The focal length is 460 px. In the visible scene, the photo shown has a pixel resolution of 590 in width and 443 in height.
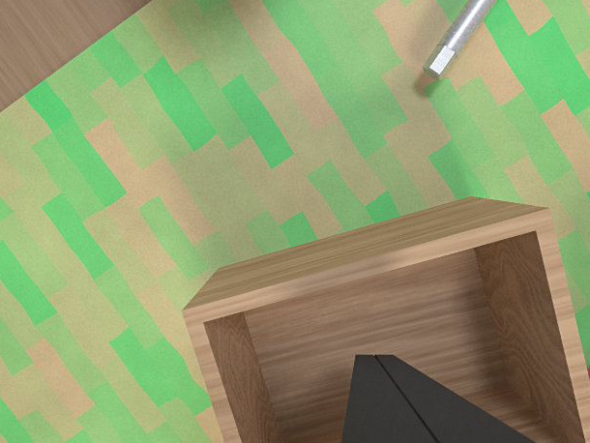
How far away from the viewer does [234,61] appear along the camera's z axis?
0.187m

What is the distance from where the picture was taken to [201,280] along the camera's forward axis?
0.647 ft

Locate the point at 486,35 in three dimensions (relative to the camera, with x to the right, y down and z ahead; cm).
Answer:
(7.7, -7.5, 18.4)

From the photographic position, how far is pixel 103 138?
19.1 cm

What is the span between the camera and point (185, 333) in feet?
0.657

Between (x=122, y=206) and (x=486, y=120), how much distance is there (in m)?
0.157

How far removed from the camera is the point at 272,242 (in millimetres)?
195

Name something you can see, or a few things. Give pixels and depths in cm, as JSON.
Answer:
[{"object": "bin", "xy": [414, 313], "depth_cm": 19.4}]

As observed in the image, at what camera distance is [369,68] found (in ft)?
0.612

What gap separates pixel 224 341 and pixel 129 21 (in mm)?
134

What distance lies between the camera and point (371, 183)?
192 millimetres

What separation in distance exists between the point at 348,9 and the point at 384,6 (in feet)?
0.047

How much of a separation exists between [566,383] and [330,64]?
0.462ft

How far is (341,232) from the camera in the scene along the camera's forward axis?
194 millimetres

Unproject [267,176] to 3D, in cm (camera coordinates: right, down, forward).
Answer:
(-1.2, -1.9, 19.2)
